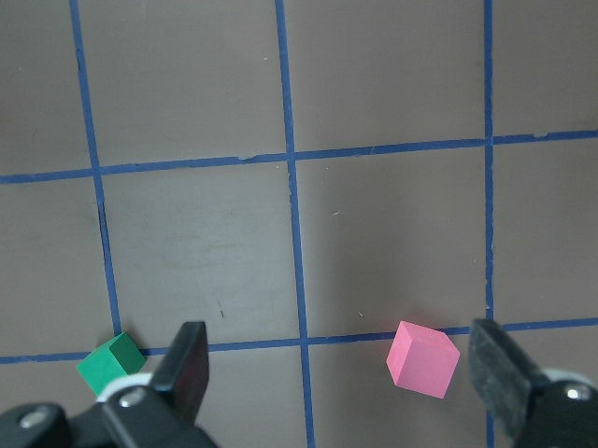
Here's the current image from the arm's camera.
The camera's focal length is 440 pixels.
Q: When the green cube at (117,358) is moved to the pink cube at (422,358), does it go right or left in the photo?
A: right
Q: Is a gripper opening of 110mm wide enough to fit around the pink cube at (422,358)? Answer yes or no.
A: Yes.
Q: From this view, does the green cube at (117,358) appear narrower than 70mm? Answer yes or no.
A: Yes.
